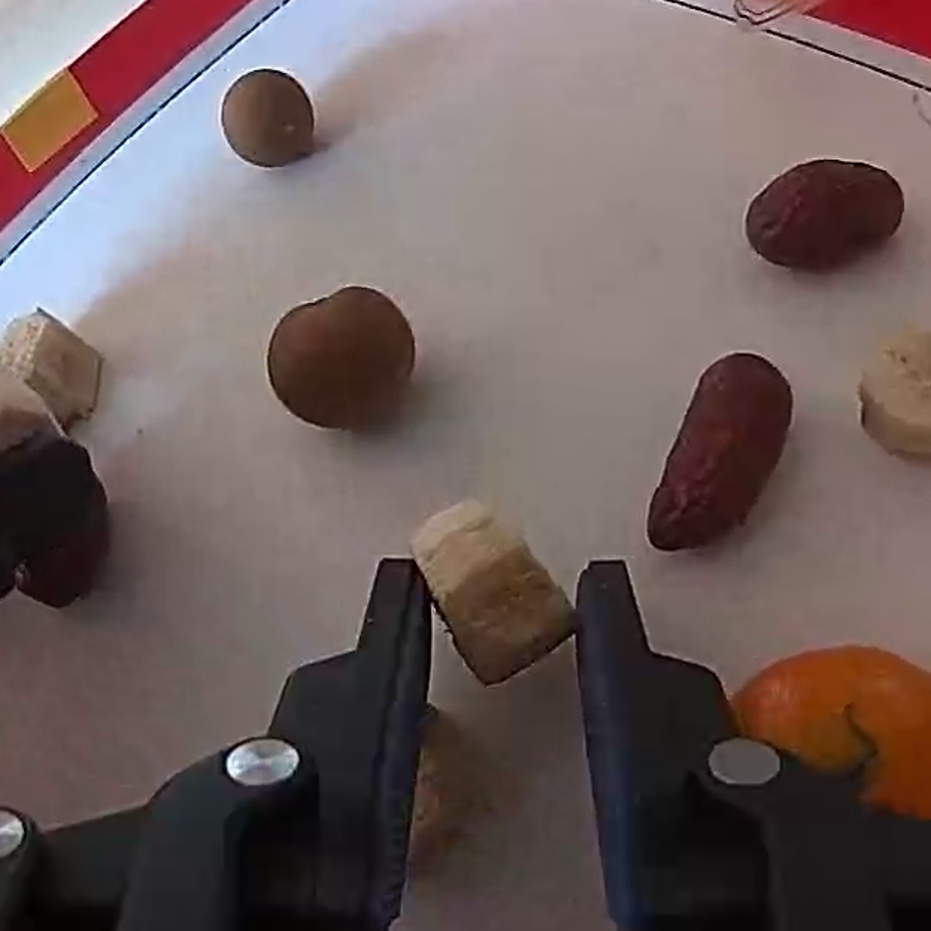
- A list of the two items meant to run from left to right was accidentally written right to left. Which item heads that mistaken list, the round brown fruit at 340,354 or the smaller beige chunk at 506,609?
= the smaller beige chunk
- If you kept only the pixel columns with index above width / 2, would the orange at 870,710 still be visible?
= yes
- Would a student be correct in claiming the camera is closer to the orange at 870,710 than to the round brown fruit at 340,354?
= yes
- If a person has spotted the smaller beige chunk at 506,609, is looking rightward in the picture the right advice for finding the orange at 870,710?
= yes
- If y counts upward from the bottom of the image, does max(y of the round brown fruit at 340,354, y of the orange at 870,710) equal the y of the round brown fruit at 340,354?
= yes
